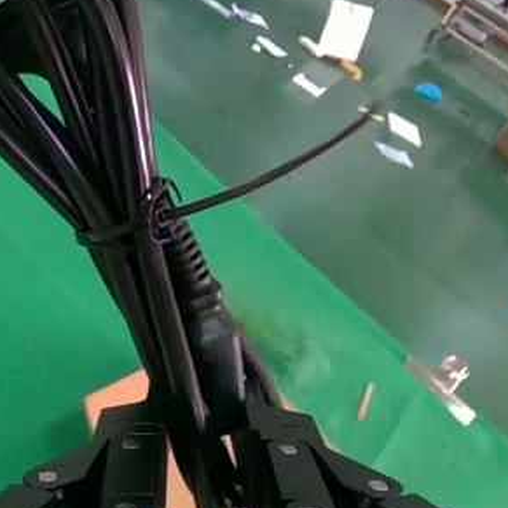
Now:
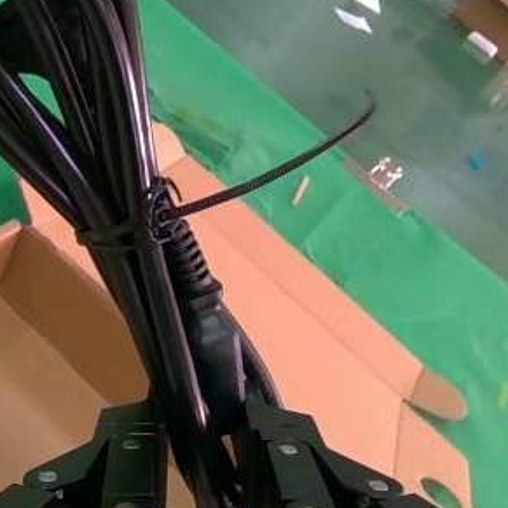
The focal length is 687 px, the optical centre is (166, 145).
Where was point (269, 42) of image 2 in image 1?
[310, 177]
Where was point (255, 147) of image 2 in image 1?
[318, 354]
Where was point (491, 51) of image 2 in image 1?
out of view
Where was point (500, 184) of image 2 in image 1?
out of view
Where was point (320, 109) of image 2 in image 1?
[363, 246]
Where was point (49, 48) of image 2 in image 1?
on the gripper
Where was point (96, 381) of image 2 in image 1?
out of view
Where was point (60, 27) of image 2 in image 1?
on the gripper
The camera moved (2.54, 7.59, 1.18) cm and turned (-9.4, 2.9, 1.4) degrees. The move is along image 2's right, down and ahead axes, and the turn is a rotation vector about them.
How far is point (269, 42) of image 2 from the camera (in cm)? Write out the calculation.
Match in image 1: (310, 177)
Lens distortion: small
With the camera's turn undone = (310, 177) rotated by (9.4, -2.9, -1.4) degrees = (274, 61)
Shift in y = 61 − 42 = 19 px
Pixels from centre = 61 − 145 = -84 px
Depth = (focal length × move down − pixels from centre × move ahead) ÷ shift = (687 × 7.59 − (-84) × 1.18) ÷ 19 = (5214.33 − (-99.12)) ÷ 19 = 5313.45 ÷ 19 = 279.7 cm
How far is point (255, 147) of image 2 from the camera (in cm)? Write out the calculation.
Match in image 1: (318, 354)
Lens distortion: small
With the camera's turn undone = (318, 354) rotated by (9.4, -2.9, -1.4) degrees = (281, 231)
Shift in y = 231 − 147 = 84 px
Pixels from centre = 231 − 145 = 86 px
Depth = (focal length × move down − pixels from centre × move ahead) ÷ shift = (687 × 7.59 − 86 × 1.18) ÷ 84 = (5214.33 − 101.48) ÷ 84 = 5112.85 ÷ 84 = 60.9 cm
